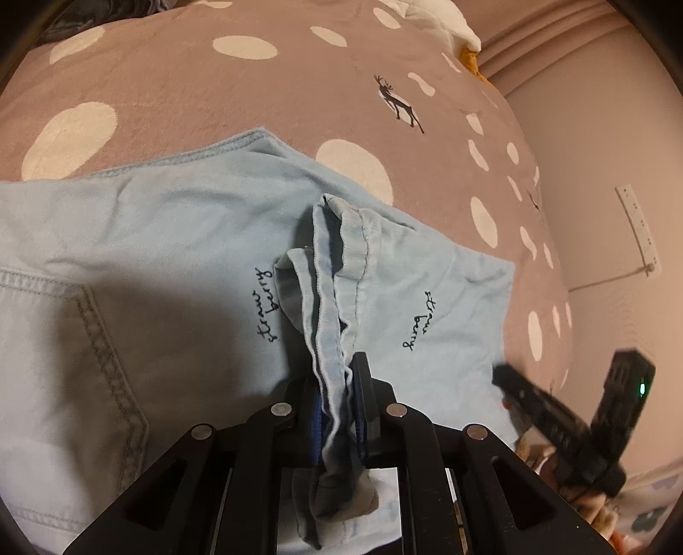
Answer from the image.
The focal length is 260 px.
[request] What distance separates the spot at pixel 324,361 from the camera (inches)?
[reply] About 3.9 in.
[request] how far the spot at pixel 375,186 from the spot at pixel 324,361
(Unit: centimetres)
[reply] About 13.4 cm.
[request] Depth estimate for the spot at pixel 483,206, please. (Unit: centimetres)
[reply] About 29.6 cm.
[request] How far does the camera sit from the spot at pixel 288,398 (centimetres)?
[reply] About 8.5 cm.
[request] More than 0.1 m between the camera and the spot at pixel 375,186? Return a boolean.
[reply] True
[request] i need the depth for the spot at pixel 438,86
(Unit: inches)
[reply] About 15.3 in.
